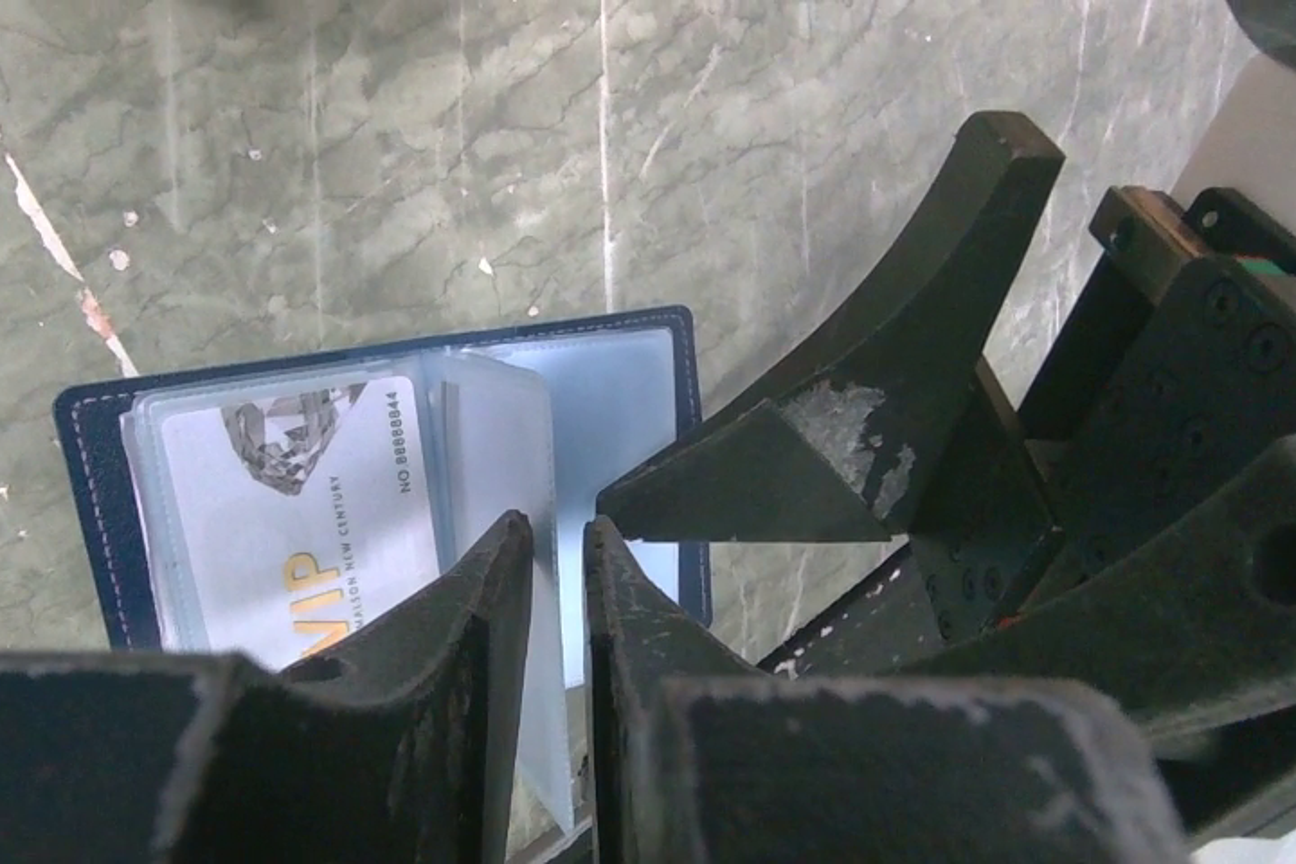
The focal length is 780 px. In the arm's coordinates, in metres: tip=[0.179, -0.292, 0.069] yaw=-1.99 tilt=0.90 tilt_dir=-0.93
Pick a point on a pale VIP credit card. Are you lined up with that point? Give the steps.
Pale VIP credit card: pixel (296, 468)
Where the gripper would land, going straight down: (467, 488)
Error right in the picture ≈ -0.038 m
Error up in the picture ≈ 0.006 m
Picture right, in the arm's axes = (cos(yaw), sin(yaw)) = (cos(-1.99), sin(-1.99)) = (-0.407, -0.913)
Picture up, in the arm's axes = (-sin(yaw), cos(yaw)) = (0.913, -0.407)
Move = error right * picture right + error up * picture up = -0.038 * (-0.407, -0.913) + 0.006 * (0.913, -0.407) = (0.021, 0.032) m
Target = tip + move = (0.179, -0.292) + (0.021, 0.032) = (0.200, -0.260) m
Length of the move = sqrt(0.021^2 + 0.032^2) = 0.038 m
Lined up (within 0.02 m)? 0.038 >= 0.02, so no
